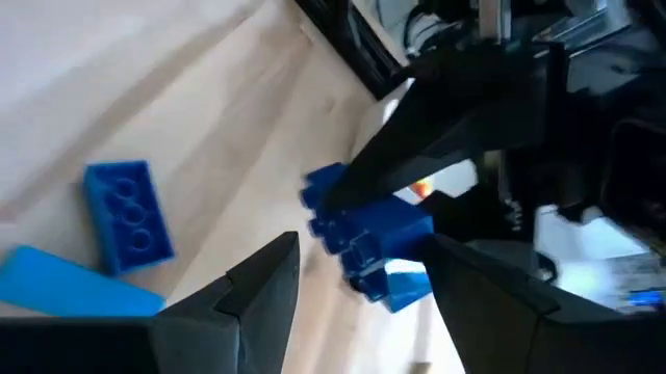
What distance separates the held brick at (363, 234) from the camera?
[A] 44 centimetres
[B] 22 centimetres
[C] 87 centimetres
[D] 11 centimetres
[D]
